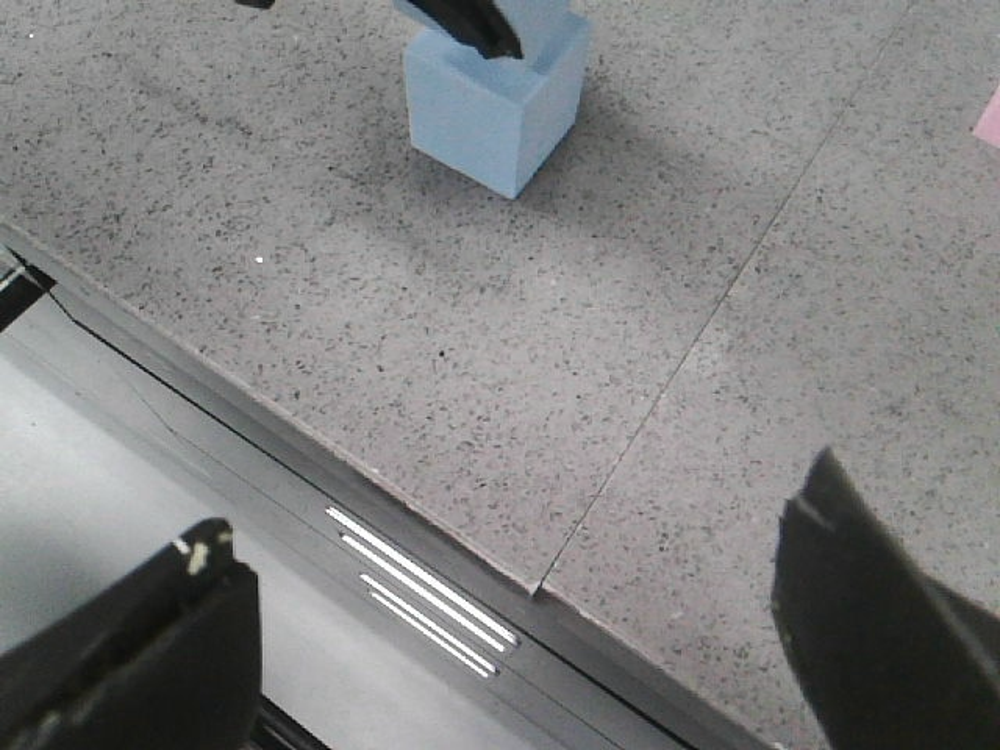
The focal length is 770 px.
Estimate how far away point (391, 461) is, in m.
0.301
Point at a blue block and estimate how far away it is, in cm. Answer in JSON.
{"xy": [491, 117], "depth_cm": 32.3}
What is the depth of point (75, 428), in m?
1.181
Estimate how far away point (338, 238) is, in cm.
34.6
